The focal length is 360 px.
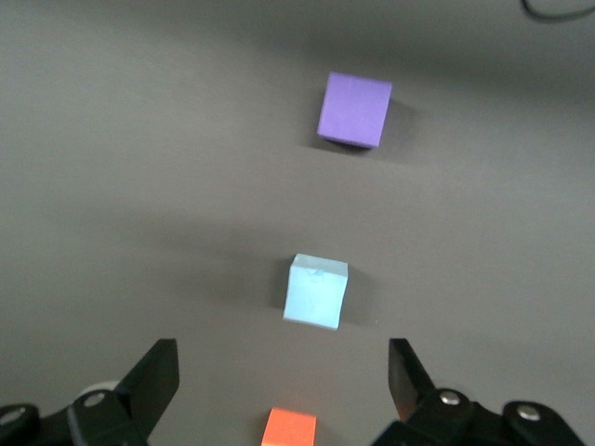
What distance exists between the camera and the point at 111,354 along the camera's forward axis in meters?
0.484

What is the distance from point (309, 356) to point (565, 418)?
1.039 ft

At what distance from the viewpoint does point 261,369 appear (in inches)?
18.22

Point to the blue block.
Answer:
[316, 291]

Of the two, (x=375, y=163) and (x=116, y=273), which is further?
(x=116, y=273)

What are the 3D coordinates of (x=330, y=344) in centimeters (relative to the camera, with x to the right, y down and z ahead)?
(3.8, 15.0, 44.8)

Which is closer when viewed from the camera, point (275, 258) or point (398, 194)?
point (398, 194)

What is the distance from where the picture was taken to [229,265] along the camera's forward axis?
0.447m

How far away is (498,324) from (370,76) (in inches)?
12.76

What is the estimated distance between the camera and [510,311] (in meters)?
0.418

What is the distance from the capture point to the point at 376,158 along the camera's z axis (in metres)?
0.409

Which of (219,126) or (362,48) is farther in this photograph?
(219,126)

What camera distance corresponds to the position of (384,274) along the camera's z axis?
428 mm

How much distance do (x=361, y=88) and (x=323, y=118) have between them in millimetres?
46

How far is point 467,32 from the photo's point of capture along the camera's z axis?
0.379 meters

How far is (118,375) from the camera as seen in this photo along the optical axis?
48.7 cm

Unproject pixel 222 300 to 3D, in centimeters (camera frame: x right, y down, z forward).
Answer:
(-9.8, 9.6, 45.4)

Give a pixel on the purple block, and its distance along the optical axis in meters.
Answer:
(353, 110), 0.349 meters

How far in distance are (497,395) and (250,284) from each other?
0.331 m

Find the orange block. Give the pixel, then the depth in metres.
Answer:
[288, 429], 0.440 metres
